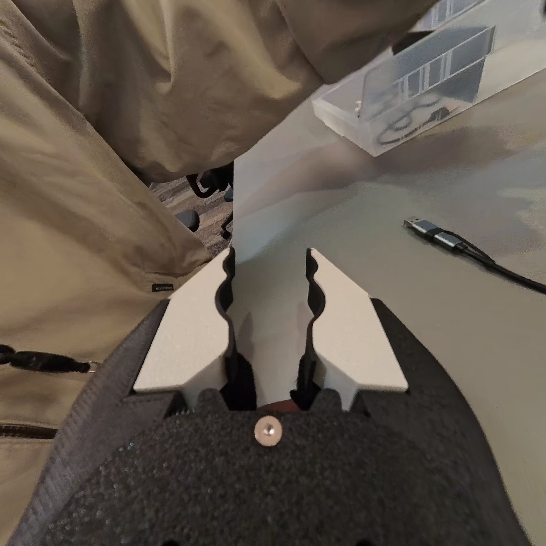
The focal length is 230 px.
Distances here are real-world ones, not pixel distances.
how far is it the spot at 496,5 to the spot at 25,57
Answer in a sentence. They're about 17.2 inches apart.
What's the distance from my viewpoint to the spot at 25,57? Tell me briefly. Depth: 7.7 inches.
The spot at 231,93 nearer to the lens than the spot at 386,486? no
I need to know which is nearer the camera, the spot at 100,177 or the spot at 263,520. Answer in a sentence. The spot at 263,520 is in front.
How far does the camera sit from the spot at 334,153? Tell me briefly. Estimated at 14.9 inches.
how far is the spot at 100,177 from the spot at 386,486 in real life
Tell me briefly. Looks like 12.4 inches.
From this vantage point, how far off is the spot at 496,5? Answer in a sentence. It's 8.8 inches away.
